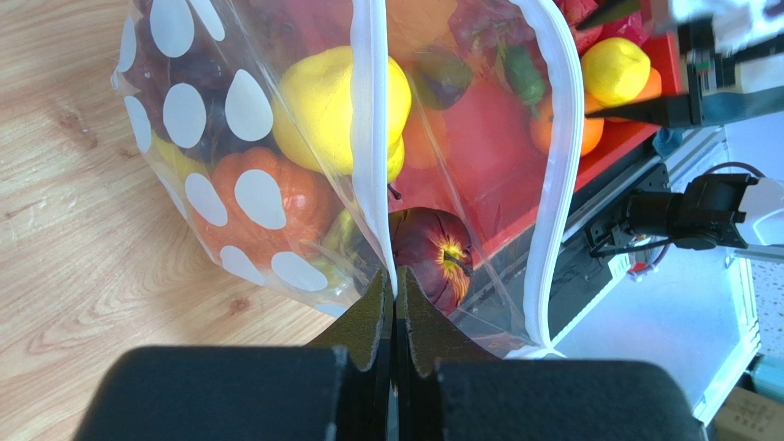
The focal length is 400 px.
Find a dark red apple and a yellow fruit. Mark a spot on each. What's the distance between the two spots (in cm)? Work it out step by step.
Dark red apple: at (429, 231), depth ≈ 20.0 cm
Yellow fruit: at (616, 63), depth ≈ 40.2 cm
Gap in the image plane ≈ 26.7 cm
Depth gap = 40.2 - 20.0 = 20.2 cm
Straight-line distance = √(gap in the image plane² + depth gap²) = √(26.7² + 20.2²) = 33.5 cm
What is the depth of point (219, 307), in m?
0.32
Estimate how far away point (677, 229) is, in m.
0.50
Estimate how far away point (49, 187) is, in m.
0.26
